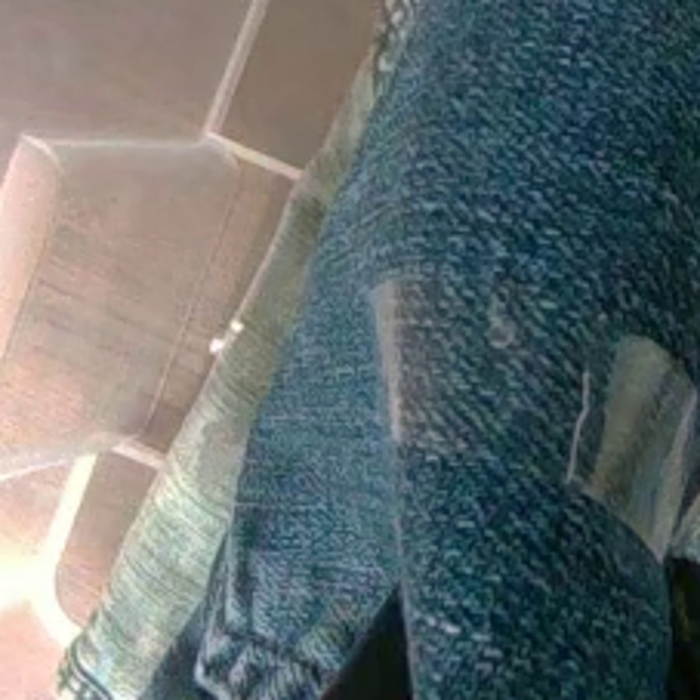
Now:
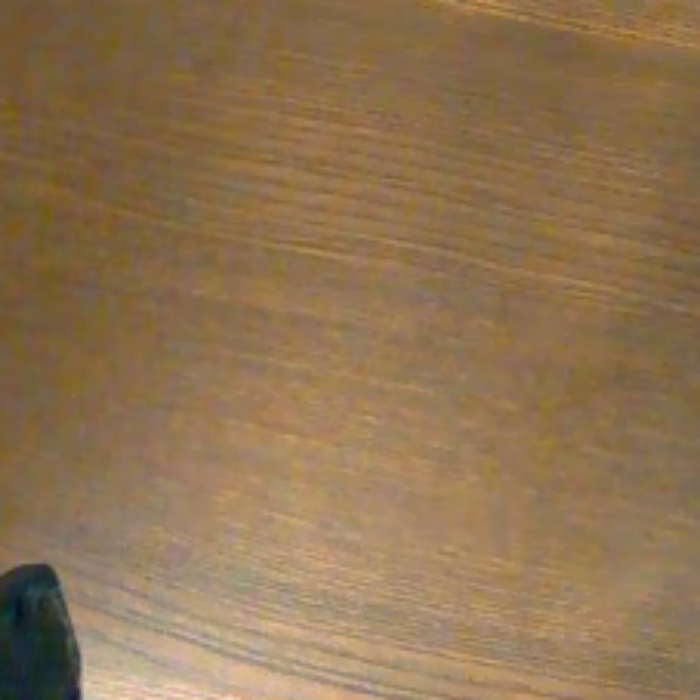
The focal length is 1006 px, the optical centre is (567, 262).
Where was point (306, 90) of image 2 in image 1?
out of view
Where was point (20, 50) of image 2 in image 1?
out of view
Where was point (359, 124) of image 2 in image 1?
out of view
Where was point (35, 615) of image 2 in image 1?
on the gripper
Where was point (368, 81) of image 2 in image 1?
out of view
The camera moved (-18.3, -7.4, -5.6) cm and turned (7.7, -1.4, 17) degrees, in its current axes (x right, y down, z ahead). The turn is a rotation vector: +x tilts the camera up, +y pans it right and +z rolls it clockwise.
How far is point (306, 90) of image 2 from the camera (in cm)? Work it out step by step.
In image 1: out of view, so can't triangulate
Depth ≈ 40.4 cm
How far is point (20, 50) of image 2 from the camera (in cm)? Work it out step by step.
In image 1: out of view, so can't triangulate
Depth ≈ 41.1 cm
